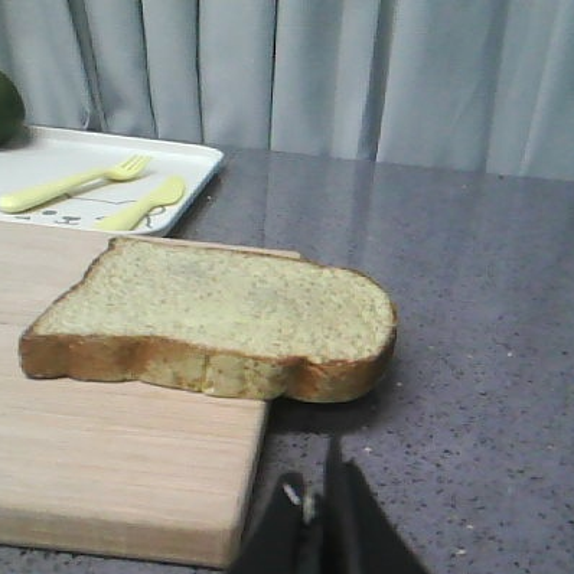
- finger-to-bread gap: 7.1 inches.
